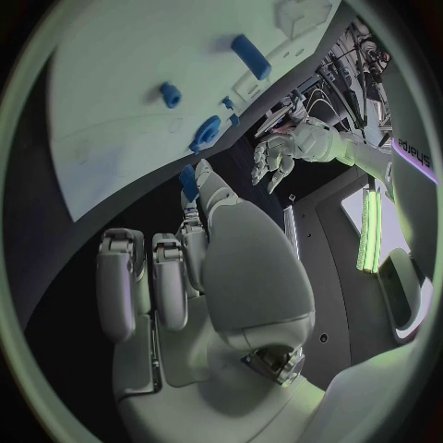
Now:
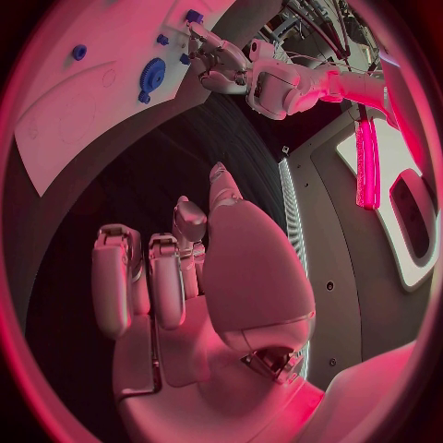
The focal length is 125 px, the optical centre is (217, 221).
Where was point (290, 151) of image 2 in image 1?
[296, 200]
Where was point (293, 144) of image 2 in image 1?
[300, 194]
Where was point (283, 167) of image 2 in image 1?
[288, 214]
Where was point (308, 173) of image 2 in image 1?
[312, 224]
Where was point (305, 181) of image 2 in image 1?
[308, 231]
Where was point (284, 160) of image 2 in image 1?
[290, 207]
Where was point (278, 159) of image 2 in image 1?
[284, 205]
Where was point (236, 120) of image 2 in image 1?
[250, 162]
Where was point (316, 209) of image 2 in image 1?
[316, 261]
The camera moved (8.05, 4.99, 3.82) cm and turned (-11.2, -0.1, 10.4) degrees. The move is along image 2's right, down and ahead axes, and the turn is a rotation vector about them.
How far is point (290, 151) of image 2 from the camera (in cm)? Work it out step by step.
Same point in image 1: (296, 200)
Lens distortion: too large to triangulate
Estimated depth: about 257.3 cm
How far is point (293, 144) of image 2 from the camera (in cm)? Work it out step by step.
Same point in image 1: (300, 194)
Lens distortion: too large to triangulate
Estimated depth: about 242.5 cm
